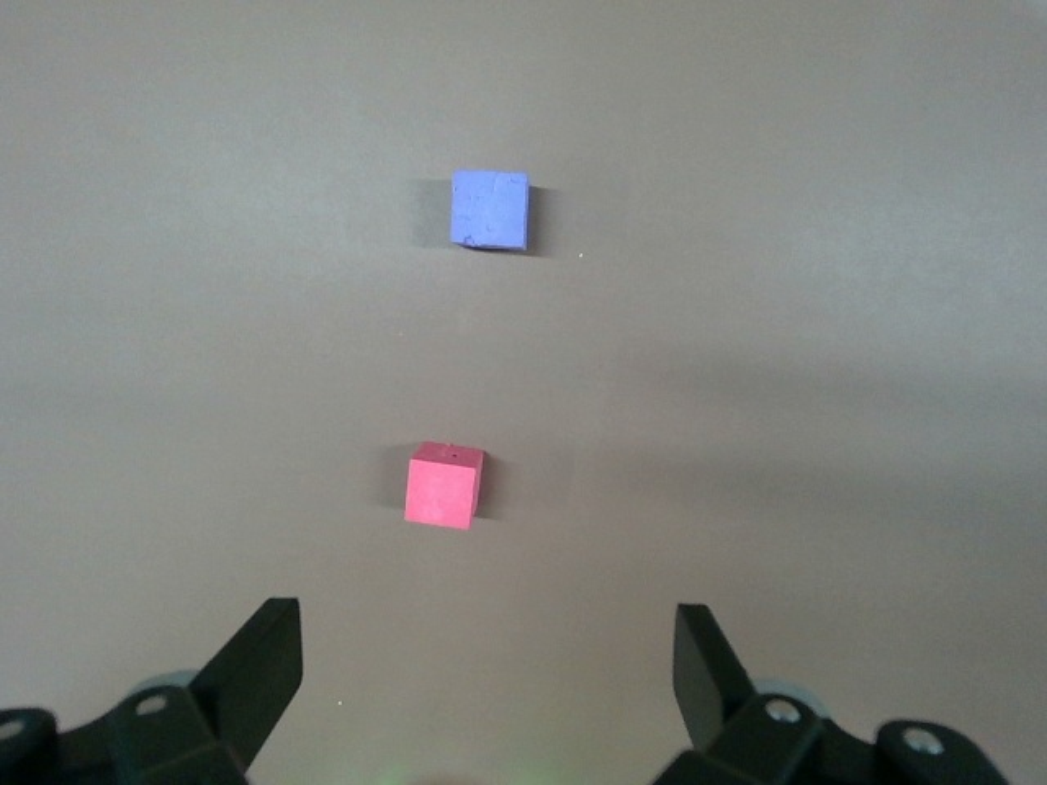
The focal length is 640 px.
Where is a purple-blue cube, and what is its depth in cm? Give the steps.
Position in the image: (488, 200)
Opposite edges: (453, 208), (528, 211)
Size in pixels = sqrt((528 - 453)^2 + (211 - 208)^2) = 75 px
Physical size: about 6.2 cm
Distance = focal length * physical size / size in pixels = 640 * 6.2 / 75 = 52.9 cm
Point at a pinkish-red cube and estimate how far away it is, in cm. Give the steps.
Position in the image: (445, 470)
Opposite edges: (437, 524), (448, 446)
Size in pixels = sqrt((448 - 437)^2 + (524 - 446)^2) = 79 px
Physical size: about 7.2 cm
Distance = focal length * physical size / size in pixels = 640 * 7.2 / 79 = 58.3 cm
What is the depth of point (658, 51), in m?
0.544
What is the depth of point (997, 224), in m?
0.560
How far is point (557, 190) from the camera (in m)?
0.569
